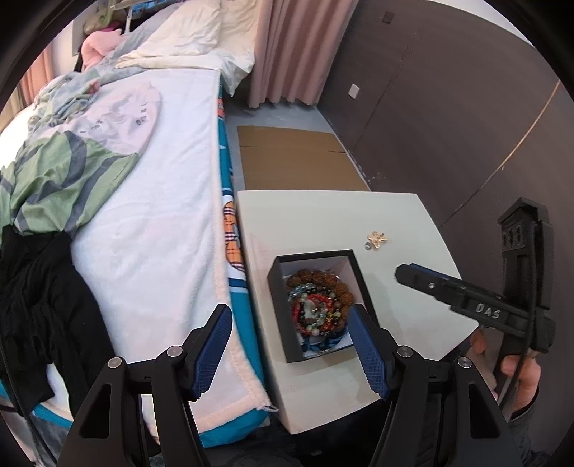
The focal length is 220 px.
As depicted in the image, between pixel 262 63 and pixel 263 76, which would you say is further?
pixel 263 76

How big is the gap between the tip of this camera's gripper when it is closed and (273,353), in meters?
0.14

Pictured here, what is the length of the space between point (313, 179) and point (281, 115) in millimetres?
693

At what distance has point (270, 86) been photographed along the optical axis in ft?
4.13

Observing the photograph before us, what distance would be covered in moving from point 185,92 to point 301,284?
2.262ft

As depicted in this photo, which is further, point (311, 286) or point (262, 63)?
point (262, 63)

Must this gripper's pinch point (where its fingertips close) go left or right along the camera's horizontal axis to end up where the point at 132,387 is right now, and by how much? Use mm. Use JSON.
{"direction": "left", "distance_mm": 59}

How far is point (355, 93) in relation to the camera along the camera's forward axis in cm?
111.7

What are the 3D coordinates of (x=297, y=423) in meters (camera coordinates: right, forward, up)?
(0.010, 0.201, -0.204)

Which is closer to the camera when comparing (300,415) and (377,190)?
(300,415)

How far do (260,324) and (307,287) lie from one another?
0.07 metres

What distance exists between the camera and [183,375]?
0.06m

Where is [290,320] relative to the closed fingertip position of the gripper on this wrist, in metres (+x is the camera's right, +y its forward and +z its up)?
(0.002, 0.087, -0.038)

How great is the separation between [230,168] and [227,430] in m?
0.44

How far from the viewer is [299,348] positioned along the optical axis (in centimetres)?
19.9

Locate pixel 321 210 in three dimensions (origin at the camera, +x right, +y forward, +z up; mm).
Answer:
(57, 377, 67)

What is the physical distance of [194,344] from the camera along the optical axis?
8.0 centimetres

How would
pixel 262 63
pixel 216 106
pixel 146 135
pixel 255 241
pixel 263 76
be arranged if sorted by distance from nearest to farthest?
1. pixel 255 241
2. pixel 146 135
3. pixel 216 106
4. pixel 262 63
5. pixel 263 76

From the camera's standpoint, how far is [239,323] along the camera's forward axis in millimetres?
255

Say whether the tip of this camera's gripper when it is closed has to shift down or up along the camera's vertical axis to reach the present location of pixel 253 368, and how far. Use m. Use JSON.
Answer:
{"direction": "down", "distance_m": 0.104}

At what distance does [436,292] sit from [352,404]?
0.18 metres

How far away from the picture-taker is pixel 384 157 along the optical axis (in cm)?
101.9

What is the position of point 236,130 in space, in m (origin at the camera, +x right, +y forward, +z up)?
(-0.312, 1.176, 0.720)

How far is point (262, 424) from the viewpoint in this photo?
0.679 ft

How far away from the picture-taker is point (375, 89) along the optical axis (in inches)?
37.43

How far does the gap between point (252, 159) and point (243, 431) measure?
111.8 centimetres

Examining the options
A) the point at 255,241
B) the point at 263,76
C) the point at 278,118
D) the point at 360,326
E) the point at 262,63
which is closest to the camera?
the point at 360,326
